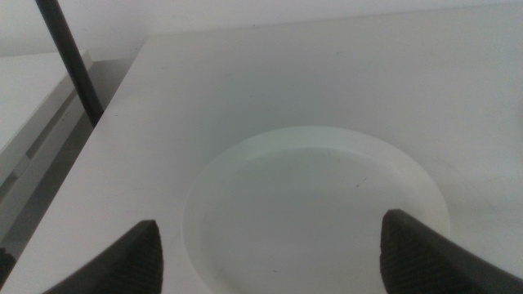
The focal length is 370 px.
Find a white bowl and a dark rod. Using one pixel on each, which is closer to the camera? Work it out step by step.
White bowl: pixel (318, 203), depth ≈ 28.7 cm
Dark rod: pixel (70, 60), depth ≈ 39.0 cm
Comparison: 28.7 < 39.0
Answer: white bowl
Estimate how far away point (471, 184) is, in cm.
28.9
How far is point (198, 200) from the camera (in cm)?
29.1
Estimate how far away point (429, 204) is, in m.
0.265
